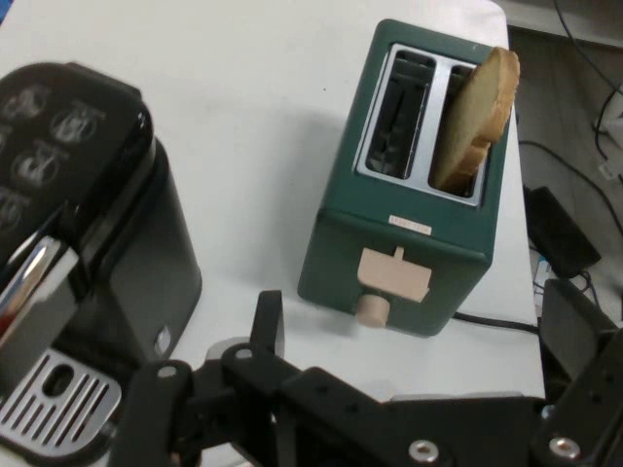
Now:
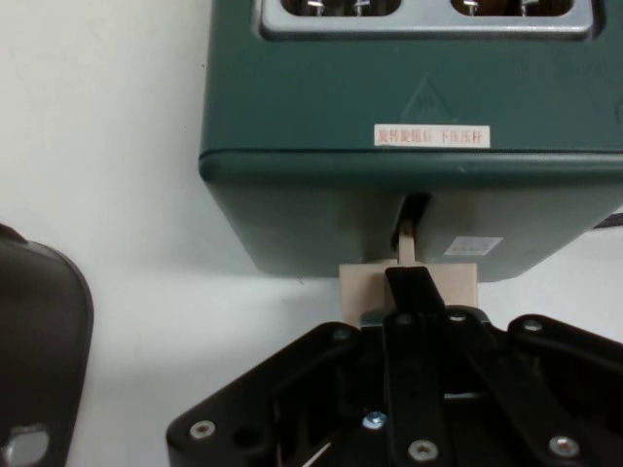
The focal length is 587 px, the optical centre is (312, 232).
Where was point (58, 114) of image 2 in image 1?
[206, 185]
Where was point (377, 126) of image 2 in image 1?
[390, 215]
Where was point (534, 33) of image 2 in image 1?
[457, 201]
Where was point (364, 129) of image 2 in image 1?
[386, 215]
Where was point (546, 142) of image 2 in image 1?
[451, 239]
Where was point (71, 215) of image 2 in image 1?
[200, 239]
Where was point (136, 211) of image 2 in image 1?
[236, 247]
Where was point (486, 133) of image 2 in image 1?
[429, 230]
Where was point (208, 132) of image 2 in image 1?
[326, 201]
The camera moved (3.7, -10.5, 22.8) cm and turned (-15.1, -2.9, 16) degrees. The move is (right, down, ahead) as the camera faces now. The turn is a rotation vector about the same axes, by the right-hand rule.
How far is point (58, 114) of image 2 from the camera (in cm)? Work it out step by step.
Match in image 1: (206, 185)
Lens distortion: small
Corrected for the turn = (206, 185) rotated by (15.1, 2.9, -16) degrees = (200, 55)
Shift in x = 200 - 58 = 142 px
Pixels from centre = 200 - 312 = -112 px
Depth = (focal length · move right - pixels from centre · move ahead) / shift = (587 · 3.7 - (-112) · 22.8) / 142 = (2171.9 - (-2553.6)) / 142 = 4725.5 / 142 = 33.3 cm
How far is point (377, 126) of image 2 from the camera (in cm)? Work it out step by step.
Match in image 1: (390, 215)
Lens distortion: small
Corrected for the turn = (390, 215) rotated by (15.1, 2.9, -16) degrees = (394, 30)
Shift in y = 30 - 126 = -96 px
Pixels from centre = 30 - 232 = -202 px
Depth = (focal length · move down - pixels from centre · move ahead) / shift = (587 · (-10.5) - (-202) · 22.8) / (-96) = (-6163.5 - (-4605.6)) / (-96) = -1557.9 / (-96) = 16.2 cm
